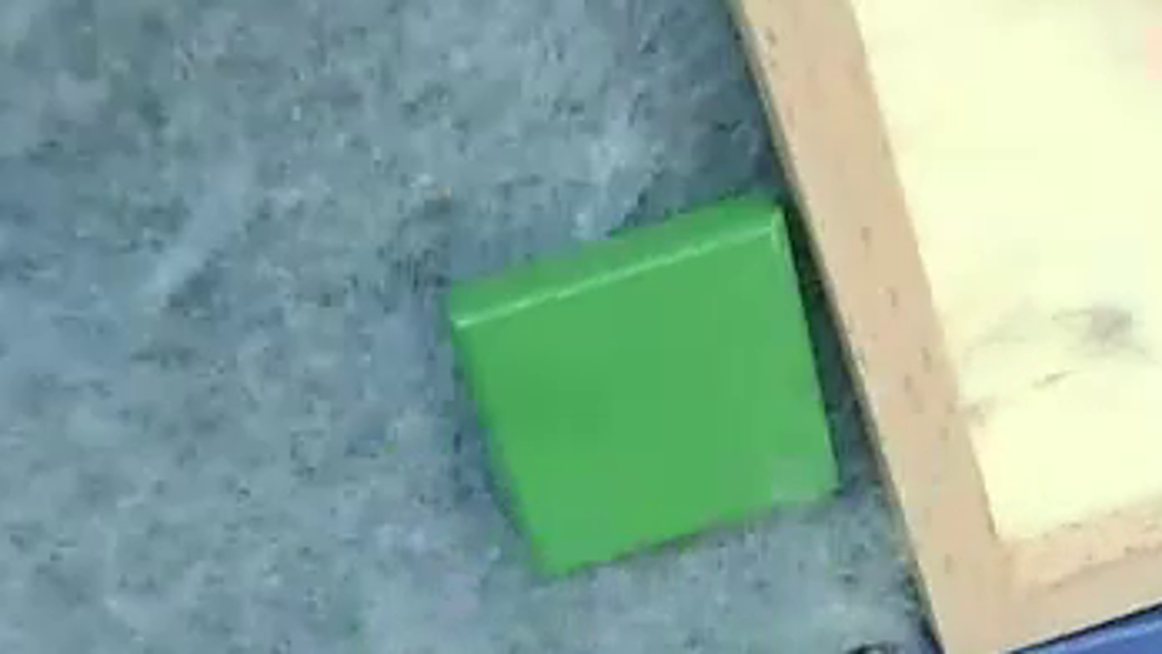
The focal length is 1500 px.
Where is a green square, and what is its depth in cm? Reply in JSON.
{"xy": [649, 385], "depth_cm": 15.6}
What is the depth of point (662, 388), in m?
0.156
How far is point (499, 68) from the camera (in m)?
0.146
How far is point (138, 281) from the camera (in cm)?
15.6
